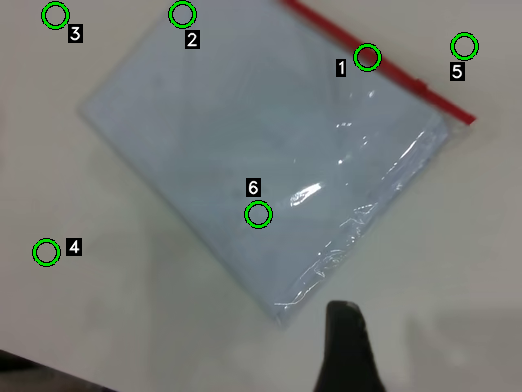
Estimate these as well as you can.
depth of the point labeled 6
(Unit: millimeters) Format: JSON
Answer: {"estimate_mm": 446}
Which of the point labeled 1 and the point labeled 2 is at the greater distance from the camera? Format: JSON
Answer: {"estimate": "point labeled 2"}
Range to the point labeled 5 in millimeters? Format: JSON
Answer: {"estimate_mm": 430}
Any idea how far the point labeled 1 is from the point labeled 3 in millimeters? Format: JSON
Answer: {"estimate_mm": 359}
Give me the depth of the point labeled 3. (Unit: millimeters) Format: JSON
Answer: {"estimate_mm": 570}
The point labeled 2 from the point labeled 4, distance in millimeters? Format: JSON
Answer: {"estimate_mm": 282}
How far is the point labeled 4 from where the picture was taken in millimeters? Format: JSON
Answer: {"estimate_mm": 508}
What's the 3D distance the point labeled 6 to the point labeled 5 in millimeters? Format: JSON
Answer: {"estimate_mm": 228}
